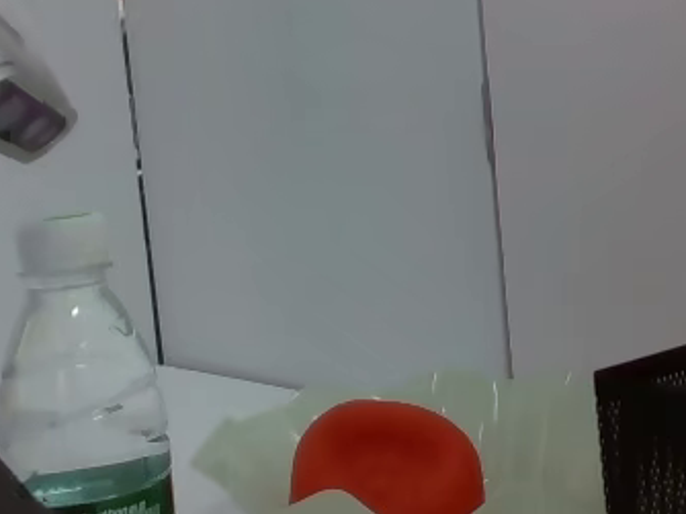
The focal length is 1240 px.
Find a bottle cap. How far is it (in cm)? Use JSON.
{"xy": [56, 246], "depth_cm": 42.9}
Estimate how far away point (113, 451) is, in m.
0.43
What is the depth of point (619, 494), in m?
0.42
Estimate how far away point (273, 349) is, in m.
0.93
